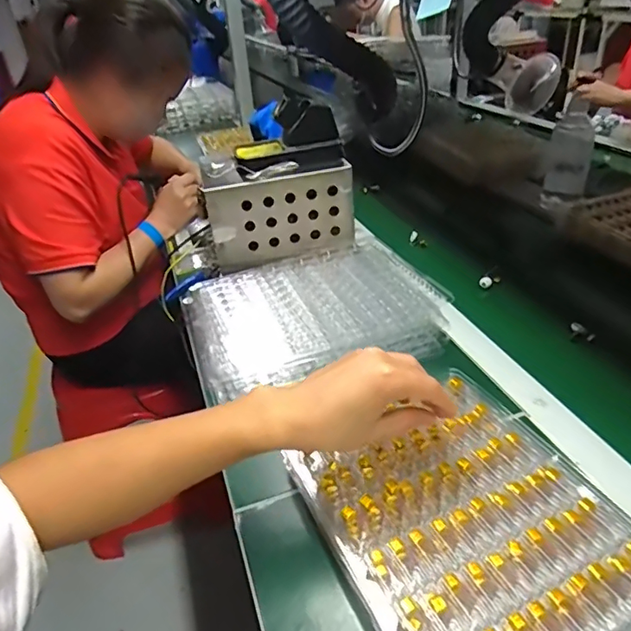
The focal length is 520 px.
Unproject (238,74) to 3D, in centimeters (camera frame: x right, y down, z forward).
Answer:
(-21.6, -67.3, 145.1)

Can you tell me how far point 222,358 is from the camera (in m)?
0.548

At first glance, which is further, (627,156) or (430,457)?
(627,156)

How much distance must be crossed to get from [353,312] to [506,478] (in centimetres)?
25.0

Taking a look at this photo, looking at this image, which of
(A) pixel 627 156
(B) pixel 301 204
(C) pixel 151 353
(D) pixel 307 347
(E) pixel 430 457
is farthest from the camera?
(A) pixel 627 156

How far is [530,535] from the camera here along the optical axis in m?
0.373

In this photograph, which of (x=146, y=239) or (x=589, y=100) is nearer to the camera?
(x=146, y=239)

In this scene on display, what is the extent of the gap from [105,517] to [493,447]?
31.5 centimetres

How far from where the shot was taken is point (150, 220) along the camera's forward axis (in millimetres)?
947

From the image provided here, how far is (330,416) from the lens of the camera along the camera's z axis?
0.385 m

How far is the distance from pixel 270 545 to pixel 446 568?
145 mm

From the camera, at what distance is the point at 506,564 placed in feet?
1.174

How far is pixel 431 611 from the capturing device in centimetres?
33.5

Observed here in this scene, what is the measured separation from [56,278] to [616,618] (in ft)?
2.707

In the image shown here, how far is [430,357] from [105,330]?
0.683 meters

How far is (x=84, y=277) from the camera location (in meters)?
0.845

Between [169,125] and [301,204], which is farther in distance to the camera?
[169,125]

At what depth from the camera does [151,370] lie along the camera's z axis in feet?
3.509

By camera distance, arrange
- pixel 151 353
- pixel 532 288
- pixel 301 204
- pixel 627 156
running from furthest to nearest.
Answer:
pixel 627 156, pixel 151 353, pixel 532 288, pixel 301 204

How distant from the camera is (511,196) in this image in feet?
3.757

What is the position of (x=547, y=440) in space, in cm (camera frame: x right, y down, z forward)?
(21.8, 11.7, 48.6)

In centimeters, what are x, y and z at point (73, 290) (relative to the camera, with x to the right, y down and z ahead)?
(-39.5, -4.2, 84.6)

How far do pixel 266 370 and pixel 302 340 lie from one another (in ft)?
0.167
